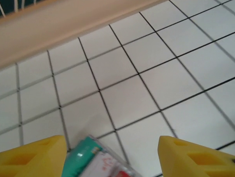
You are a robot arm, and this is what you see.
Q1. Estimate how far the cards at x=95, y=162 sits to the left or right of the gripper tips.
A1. Left: 23 millimeters

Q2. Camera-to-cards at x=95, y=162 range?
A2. 230 millimeters

